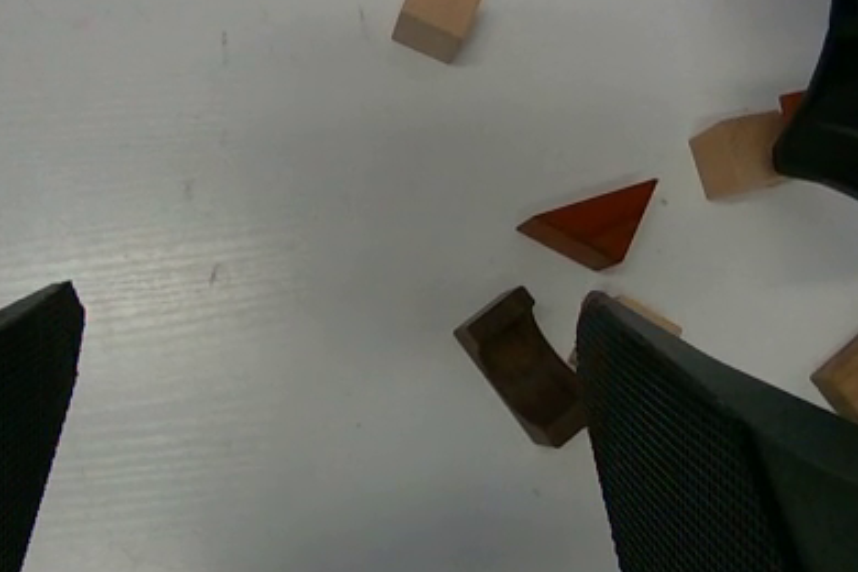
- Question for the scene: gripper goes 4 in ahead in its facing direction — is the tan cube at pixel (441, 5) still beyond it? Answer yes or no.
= yes
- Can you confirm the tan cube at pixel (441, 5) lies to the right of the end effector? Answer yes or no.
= yes
